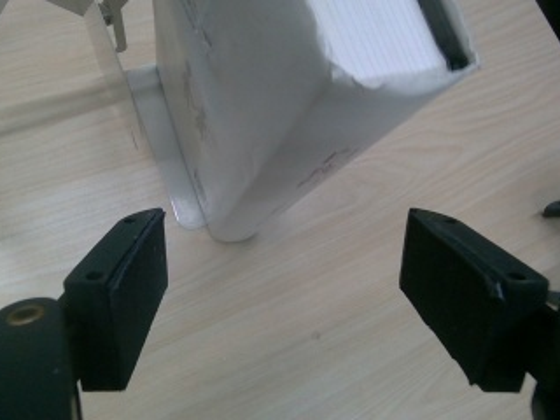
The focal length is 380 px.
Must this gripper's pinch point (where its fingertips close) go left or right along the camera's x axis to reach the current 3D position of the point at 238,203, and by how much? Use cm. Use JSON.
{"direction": "left", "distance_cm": 2.0}

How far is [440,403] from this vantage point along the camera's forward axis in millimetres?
302

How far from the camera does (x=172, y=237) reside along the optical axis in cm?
26.7

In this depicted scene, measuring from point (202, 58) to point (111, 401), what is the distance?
214 mm

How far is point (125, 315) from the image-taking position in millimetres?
71

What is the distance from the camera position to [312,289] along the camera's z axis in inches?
11.45

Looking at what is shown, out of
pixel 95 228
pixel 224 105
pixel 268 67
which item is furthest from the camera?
pixel 95 228

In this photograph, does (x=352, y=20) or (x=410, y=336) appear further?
(x=410, y=336)

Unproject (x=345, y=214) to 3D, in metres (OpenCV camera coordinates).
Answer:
(0.053, 0.004, 0.316)

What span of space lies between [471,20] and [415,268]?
1.372ft

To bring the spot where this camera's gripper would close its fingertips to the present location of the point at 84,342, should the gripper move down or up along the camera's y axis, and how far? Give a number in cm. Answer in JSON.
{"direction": "down", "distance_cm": 1.8}

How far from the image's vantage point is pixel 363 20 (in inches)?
3.33

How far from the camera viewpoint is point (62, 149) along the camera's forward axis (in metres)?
0.256

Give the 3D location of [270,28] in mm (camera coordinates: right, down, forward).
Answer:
(-3, -45, 94)

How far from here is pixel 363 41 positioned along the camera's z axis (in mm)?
83

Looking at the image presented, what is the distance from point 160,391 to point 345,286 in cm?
15.4

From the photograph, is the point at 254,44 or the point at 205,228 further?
the point at 205,228

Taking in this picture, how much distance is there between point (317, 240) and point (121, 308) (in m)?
0.240

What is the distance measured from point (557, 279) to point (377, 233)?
0.186 metres

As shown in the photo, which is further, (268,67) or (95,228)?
(95,228)

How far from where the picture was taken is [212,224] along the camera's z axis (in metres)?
0.254

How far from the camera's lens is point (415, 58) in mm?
88

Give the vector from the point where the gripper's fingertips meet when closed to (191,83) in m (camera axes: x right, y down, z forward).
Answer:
(-0.043, -0.068, 0.067)

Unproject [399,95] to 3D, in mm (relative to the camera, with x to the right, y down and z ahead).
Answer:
(27, -26, 88)

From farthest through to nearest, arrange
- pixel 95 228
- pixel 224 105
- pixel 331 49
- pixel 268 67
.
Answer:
pixel 95 228, pixel 224 105, pixel 268 67, pixel 331 49

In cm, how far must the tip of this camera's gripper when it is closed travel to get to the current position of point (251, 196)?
5.5

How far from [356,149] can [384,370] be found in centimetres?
23.0
